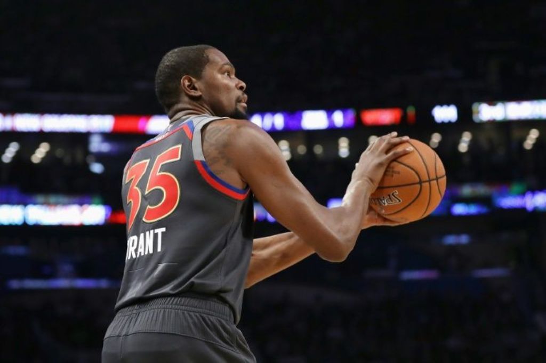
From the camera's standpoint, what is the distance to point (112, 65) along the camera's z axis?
81.1ft

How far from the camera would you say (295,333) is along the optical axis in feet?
64.5

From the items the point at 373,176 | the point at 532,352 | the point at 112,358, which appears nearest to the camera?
the point at 112,358

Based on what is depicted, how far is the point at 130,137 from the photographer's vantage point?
22250 millimetres

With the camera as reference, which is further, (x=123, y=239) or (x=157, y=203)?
(x=123, y=239)

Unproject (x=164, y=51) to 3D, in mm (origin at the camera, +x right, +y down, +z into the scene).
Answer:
(-3783, -4536, 26188)

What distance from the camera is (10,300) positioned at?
824 inches

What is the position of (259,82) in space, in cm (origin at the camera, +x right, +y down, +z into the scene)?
(-42, -317, 2417)

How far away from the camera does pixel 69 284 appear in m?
21.4

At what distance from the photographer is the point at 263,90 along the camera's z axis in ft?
77.2

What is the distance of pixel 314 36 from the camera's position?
2638 centimetres

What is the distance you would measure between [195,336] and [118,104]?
70.3ft

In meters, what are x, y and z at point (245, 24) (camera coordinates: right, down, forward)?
(-1.00, -5.73, 27.36)

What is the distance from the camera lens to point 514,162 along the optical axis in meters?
22.3

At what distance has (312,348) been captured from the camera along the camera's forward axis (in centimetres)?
1892

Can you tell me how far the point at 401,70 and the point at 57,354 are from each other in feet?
45.3

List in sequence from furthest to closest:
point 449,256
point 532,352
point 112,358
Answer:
point 449,256 > point 532,352 > point 112,358

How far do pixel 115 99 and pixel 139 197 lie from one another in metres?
21.1

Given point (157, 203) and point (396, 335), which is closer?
point (157, 203)

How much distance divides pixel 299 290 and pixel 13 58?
11968 millimetres

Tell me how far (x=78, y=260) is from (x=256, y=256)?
19.1m

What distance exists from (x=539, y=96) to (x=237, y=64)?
31.3ft

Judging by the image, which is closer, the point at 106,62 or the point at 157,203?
the point at 157,203
